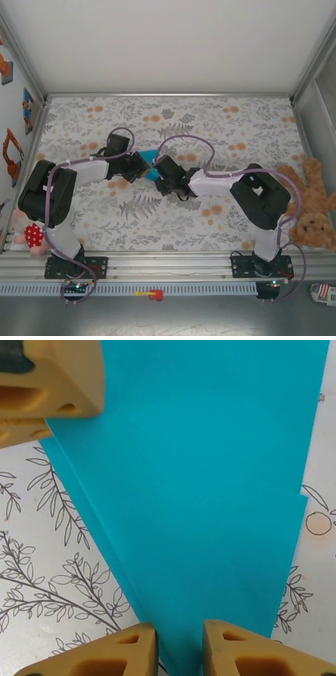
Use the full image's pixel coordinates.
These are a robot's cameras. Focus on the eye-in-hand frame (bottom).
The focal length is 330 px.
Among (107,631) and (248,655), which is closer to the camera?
(248,655)

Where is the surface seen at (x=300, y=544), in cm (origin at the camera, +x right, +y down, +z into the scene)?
(4.4, 1.2, 10.8)

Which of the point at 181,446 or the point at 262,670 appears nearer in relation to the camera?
the point at 262,670

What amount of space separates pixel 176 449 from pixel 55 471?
4.4cm

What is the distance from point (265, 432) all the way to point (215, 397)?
0.021m

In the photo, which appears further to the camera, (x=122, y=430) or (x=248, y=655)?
(x=122, y=430)

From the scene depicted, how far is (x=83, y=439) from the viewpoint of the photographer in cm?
10.4

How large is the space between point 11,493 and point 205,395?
76 millimetres

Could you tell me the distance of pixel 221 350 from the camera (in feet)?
0.374

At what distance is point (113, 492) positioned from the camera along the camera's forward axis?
10.6 cm

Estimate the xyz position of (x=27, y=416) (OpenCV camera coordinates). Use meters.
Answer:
(-0.030, -0.020, 0.071)

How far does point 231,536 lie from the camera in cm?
10.6

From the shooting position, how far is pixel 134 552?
0.105 m

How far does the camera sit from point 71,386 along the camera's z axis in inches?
2.51

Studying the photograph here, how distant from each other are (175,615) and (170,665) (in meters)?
0.016

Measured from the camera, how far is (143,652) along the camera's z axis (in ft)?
0.237

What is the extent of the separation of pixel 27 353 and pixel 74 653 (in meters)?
0.060

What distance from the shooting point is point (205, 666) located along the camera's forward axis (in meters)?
0.085

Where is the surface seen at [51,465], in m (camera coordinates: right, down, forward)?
(-0.042, -0.015, 0.119)

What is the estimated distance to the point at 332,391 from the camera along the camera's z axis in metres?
0.116
